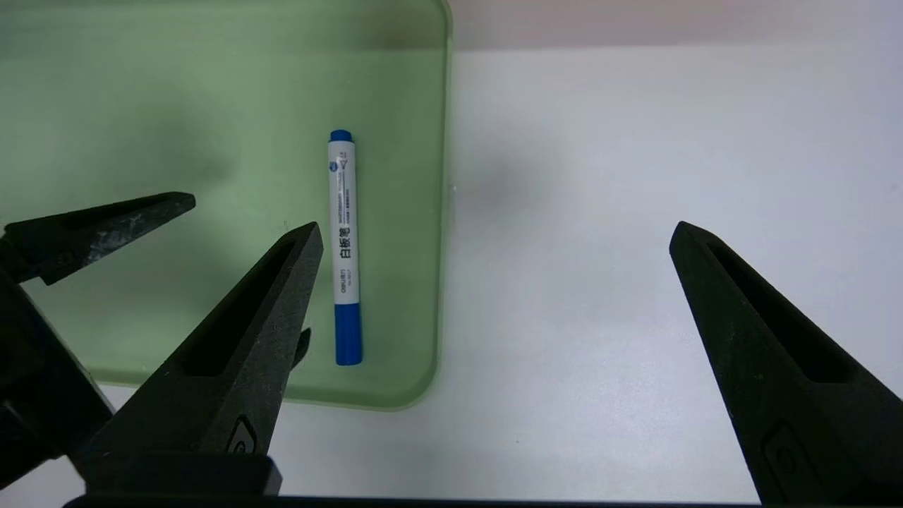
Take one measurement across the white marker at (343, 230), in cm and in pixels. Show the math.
Physical size ≈ 14.5 cm
Endpoints: (340, 130), (349, 364)
Apparent size = √((349 - 340)² + (364 - 130)²) = 234 px
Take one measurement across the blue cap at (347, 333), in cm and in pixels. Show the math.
Physical size ≈ 3.8 cm
Endpoints: (347, 304), (349, 366)
Apparent size = √((349 - 347)² + (366 - 304)²) = 62 px
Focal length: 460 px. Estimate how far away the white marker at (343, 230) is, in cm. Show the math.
Depth = focal length · physical size / apparent size = 460 · 14.5 / 234 = 28.5 cm
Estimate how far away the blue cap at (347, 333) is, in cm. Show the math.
Depth = focal length · physical size / apparent size = 460 · 3.8 / 62 = 28.2 cm
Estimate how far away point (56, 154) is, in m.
0.33
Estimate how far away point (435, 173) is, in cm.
28.8
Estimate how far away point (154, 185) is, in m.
0.32
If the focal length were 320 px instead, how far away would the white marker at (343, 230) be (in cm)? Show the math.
Depth = focal length · physical size / apparent size = 320 · 14.5 / 234 = 19.8 cm
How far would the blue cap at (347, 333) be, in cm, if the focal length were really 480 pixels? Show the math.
Depth = focal length · physical size / apparent size = 480 · 3.8 / 62 = 29.4 cm
